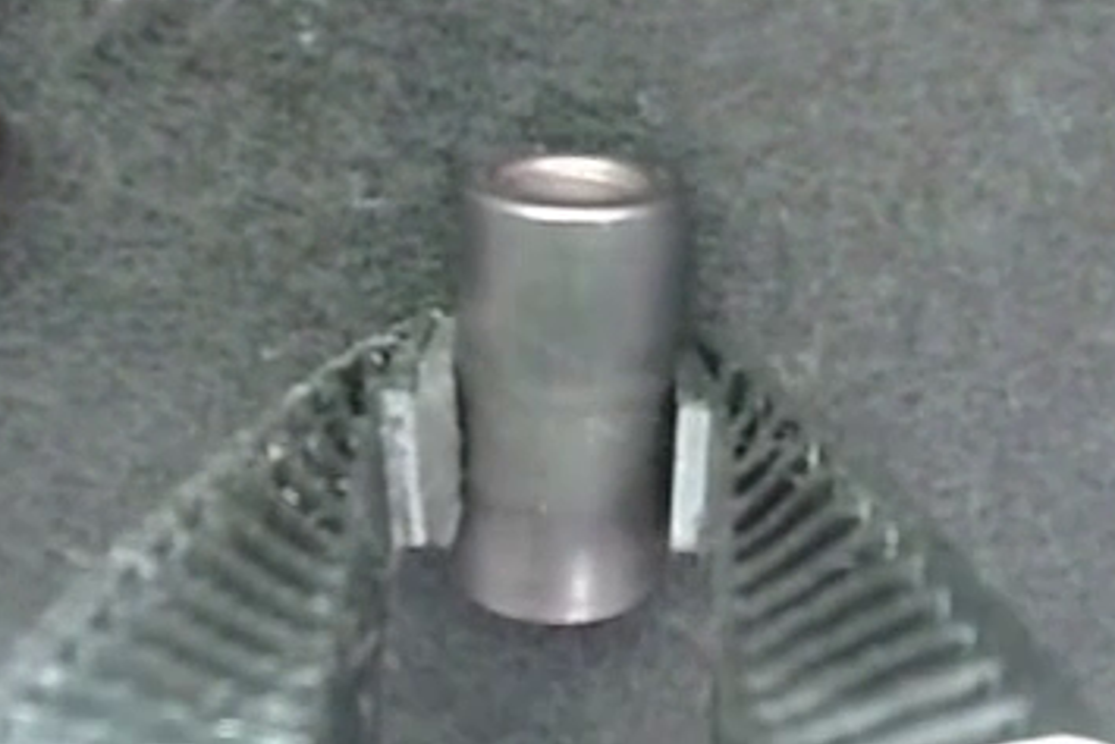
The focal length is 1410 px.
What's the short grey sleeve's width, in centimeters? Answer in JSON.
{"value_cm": 1.7}
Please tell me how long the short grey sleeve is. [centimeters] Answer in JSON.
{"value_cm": 3.8}
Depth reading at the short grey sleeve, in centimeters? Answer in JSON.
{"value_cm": 10.7}
